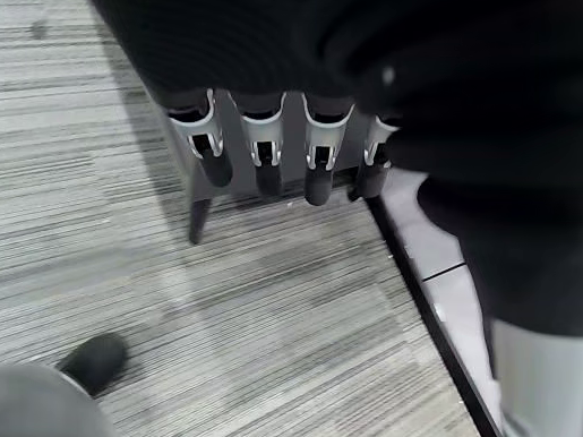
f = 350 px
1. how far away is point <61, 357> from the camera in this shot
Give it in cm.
51.4
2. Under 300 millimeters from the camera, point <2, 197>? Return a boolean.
False
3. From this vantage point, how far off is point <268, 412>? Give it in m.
0.557
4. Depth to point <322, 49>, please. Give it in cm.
6.6
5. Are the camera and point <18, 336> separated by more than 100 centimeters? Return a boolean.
False
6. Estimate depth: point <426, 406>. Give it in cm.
65.1
